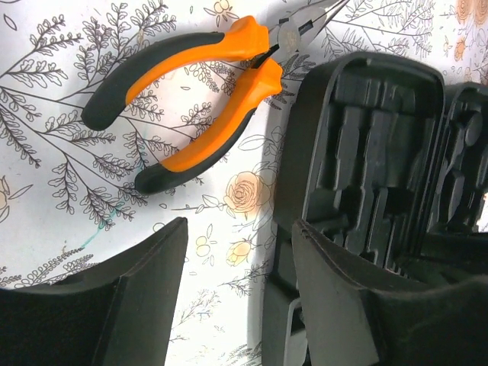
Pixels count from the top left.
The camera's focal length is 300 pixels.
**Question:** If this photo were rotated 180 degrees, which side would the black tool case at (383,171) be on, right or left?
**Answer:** left

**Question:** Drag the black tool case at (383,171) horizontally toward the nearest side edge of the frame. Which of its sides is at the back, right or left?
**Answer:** left

